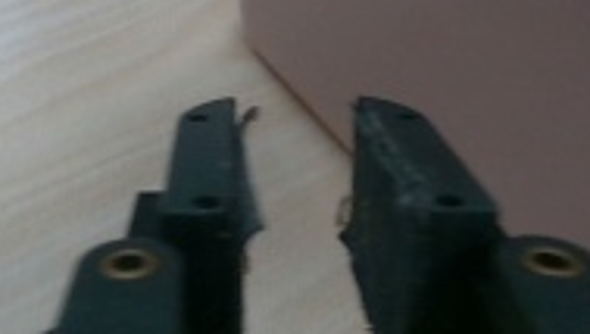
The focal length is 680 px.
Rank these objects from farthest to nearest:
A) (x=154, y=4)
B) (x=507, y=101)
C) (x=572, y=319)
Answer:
(x=154, y=4)
(x=507, y=101)
(x=572, y=319)

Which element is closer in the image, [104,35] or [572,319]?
[572,319]

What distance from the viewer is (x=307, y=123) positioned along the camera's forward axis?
0.204 meters

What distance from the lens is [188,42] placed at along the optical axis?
0.719 feet

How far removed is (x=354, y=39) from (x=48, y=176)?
0.091m

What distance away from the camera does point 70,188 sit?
0.596ft

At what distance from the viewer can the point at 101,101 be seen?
200 mm

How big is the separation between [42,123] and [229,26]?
0.229ft

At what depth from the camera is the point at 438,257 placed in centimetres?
7.7

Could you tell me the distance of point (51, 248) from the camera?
0.561 feet

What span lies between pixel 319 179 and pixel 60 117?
0.256 ft

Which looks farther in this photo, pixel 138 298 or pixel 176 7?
pixel 176 7

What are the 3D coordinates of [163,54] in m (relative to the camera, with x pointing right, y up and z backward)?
(-0.042, 0.036, -0.214)

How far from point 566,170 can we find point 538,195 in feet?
0.049

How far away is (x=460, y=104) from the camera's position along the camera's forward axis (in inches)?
5.36

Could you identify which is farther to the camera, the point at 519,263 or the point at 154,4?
the point at 154,4

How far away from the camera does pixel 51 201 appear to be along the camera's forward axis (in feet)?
0.587

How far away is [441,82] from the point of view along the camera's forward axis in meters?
0.138

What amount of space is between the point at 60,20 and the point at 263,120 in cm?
7.9

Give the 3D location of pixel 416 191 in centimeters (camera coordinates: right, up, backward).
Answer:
(1.4, -0.3, -8.0)

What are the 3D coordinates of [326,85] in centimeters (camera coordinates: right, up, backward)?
(0.8, 2.3, -18.7)

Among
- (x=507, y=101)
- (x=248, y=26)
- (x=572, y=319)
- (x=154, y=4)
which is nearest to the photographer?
(x=572, y=319)

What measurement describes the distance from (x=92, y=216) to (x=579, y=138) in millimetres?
122
